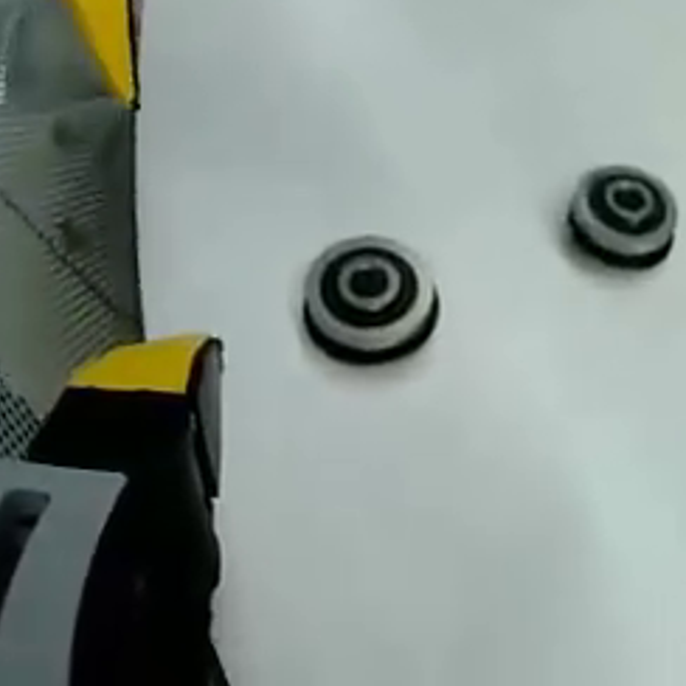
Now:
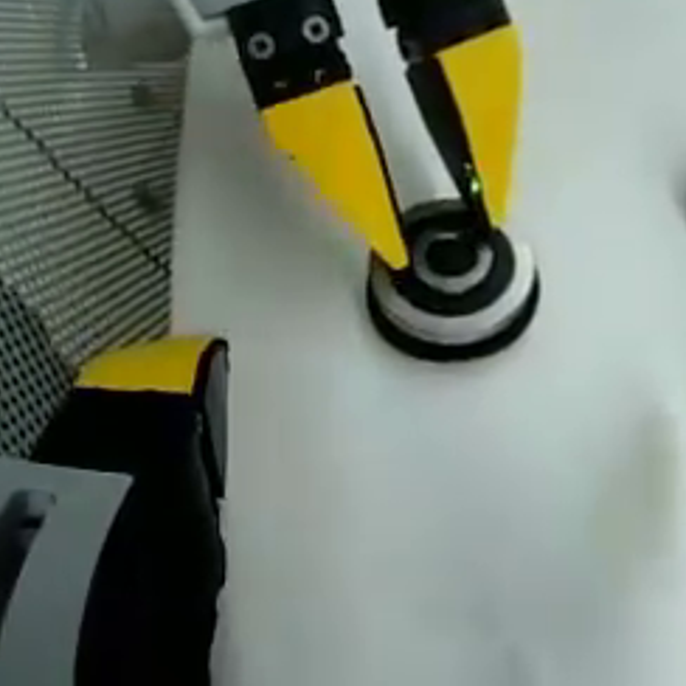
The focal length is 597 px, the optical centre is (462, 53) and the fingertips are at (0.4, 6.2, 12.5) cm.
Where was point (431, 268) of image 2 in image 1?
[352, 289]
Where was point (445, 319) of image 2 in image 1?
[366, 330]
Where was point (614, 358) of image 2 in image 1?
[504, 363]
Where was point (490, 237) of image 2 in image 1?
[397, 261]
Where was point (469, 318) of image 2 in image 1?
[385, 329]
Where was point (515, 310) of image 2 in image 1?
[421, 322]
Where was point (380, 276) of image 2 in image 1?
[313, 293]
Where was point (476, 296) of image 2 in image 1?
[389, 311]
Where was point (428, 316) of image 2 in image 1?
[352, 327]
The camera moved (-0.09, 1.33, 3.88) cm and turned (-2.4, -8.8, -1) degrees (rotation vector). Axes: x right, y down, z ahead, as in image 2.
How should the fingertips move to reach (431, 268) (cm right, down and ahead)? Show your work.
Match in image 1: (352, 289)
Lens distortion: too large to triangulate
Estimated depth ≈ 13.9 cm
Right of the camera ≈ -0.8 cm
Down from the camera ≈ 5.2 cm
Offset = (right, down, depth) − fingertips = (-0.8, 5.2, 13.9) − (0.4, 6.2, 12.5) = (-1.2, -1.0, 1.4) cm
If I closed now, would that point be between the fingertips? maybe
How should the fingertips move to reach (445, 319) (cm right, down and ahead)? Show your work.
Match in image 1: (366, 330)
Lens distortion: too large to triangulate
Estimated depth ≈ 13.1 cm
Right of the camera ≈ -0.4 cm
Down from the camera ≈ 6.3 cm
Offset = (right, down, depth) − fingertips = (-0.4, 6.3, 13.1) − (0.4, 6.2, 12.5) = (-0.8, 0.1, 0.6) cm
If I closed now, would that point be between the fingertips? maybe
